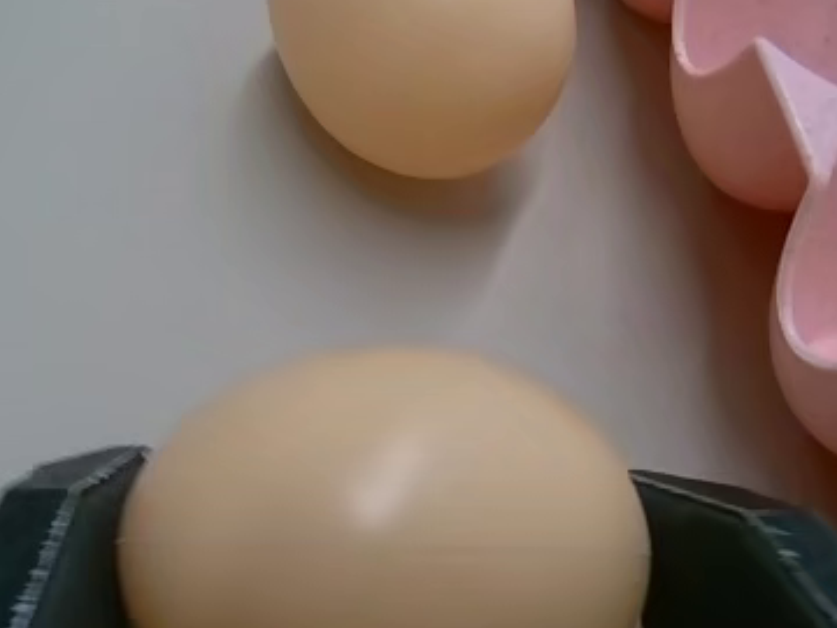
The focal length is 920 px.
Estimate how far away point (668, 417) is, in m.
0.123
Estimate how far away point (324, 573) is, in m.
0.072
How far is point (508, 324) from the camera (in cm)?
12.5
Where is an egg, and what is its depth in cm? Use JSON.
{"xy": [384, 550], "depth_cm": 7.2}
